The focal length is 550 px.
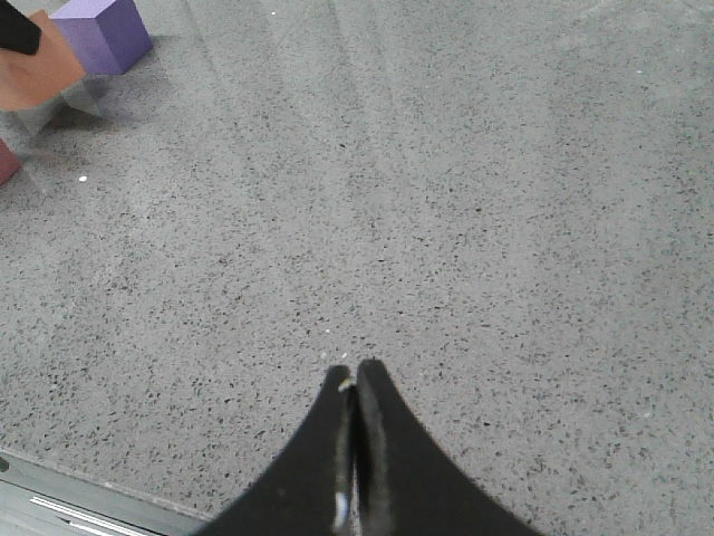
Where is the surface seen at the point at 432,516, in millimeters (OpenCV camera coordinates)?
(9, 30, 63)

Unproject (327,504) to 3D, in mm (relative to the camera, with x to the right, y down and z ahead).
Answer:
(-3, 30, 67)

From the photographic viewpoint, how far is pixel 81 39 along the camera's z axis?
555 millimetres

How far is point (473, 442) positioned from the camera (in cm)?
25.3

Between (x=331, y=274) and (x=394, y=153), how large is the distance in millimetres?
121

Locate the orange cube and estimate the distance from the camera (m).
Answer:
(39, 73), 0.474 m

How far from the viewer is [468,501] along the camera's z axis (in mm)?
67

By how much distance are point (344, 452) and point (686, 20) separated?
53.4cm

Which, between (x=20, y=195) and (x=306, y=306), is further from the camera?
(x=20, y=195)

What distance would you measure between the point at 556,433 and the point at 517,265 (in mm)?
102

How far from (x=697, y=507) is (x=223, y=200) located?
0.327 m

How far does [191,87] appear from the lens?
52.6 cm

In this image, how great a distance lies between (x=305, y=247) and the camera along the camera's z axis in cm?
35.7

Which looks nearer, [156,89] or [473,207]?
[473,207]

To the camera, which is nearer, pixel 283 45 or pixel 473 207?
pixel 473 207

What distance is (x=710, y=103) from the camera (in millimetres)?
392

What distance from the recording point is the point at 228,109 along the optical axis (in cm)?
48.8

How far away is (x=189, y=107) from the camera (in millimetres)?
500
